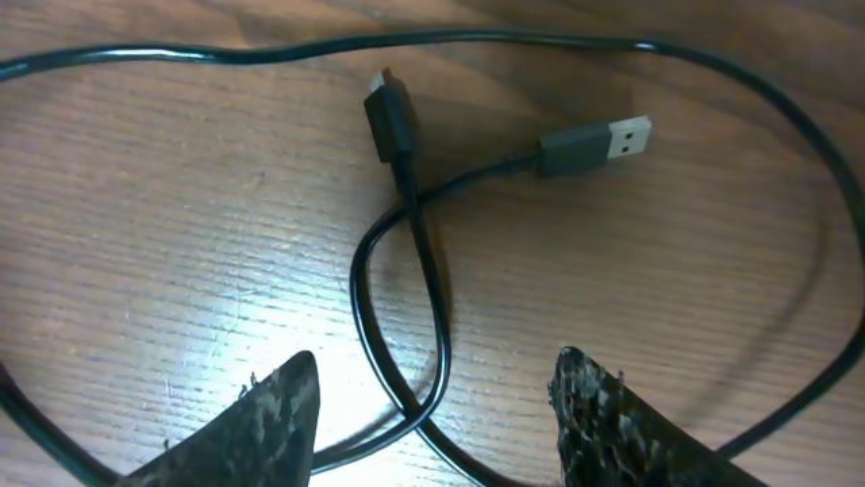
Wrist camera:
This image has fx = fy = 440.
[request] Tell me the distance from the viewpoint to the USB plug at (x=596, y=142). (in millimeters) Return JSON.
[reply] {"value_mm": 141}
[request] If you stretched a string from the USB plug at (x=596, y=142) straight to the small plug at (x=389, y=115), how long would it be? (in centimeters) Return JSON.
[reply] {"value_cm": 6.7}
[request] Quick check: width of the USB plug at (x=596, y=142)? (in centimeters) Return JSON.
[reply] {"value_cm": 1.4}
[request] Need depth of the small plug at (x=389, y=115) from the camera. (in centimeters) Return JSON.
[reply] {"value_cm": 13.4}
